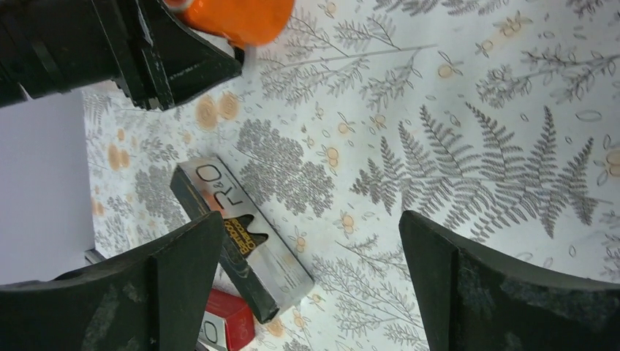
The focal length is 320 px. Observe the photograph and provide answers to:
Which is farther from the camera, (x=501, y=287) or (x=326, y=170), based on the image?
(x=326, y=170)

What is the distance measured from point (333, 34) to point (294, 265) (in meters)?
0.213

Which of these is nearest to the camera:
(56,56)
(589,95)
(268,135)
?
(589,95)

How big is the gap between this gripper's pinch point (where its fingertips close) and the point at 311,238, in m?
0.160

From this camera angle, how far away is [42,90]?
0.201 metres

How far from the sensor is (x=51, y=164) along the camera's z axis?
0.605m

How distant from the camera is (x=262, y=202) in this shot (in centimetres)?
33.7

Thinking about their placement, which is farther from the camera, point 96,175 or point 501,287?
point 96,175

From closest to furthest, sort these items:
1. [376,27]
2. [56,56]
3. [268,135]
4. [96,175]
1. [56,56]
2. [376,27]
3. [268,135]
4. [96,175]

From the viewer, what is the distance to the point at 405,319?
0.259 m

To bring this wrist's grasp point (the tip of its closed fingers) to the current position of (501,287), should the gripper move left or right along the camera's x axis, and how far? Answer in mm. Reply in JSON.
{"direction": "right", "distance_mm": 43}

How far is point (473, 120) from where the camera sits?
206mm

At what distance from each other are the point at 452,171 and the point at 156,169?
1.326 feet

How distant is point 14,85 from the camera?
0.191m

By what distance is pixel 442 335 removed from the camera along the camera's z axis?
4.05 inches

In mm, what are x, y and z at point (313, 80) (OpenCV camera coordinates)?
(0, -86, 275)

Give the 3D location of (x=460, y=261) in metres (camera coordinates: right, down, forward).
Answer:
(0.042, 0.023, 0.089)

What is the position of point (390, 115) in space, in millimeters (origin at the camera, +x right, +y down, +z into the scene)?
(58, -48, 239)

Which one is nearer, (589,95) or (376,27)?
(589,95)

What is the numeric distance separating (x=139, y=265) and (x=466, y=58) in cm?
21.4

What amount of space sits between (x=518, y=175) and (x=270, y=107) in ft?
0.706

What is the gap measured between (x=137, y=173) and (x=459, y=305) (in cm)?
52.0

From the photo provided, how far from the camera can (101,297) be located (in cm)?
6.5

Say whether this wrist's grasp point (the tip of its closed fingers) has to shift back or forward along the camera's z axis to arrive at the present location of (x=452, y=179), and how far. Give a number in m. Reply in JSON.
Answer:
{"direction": "forward", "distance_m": 0.071}

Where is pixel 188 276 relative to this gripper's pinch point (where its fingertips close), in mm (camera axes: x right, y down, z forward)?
(-42, 15, -40)

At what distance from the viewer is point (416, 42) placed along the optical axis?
0.219 m

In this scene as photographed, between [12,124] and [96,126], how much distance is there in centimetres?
13.5
